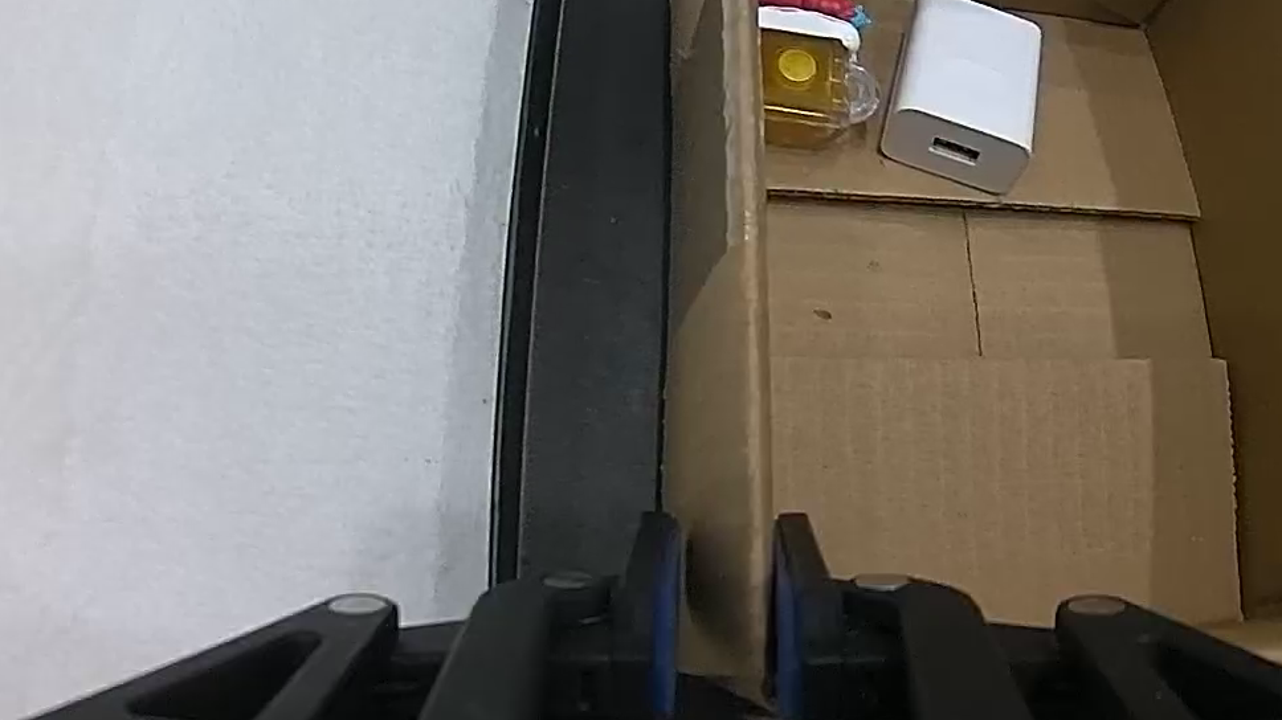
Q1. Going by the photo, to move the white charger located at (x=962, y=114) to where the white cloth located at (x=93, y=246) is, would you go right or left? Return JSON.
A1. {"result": "left"}

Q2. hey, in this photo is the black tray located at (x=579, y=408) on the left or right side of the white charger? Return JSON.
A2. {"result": "left"}

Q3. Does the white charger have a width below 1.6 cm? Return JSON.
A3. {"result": false}

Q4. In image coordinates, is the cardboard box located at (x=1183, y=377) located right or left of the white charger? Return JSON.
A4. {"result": "right"}

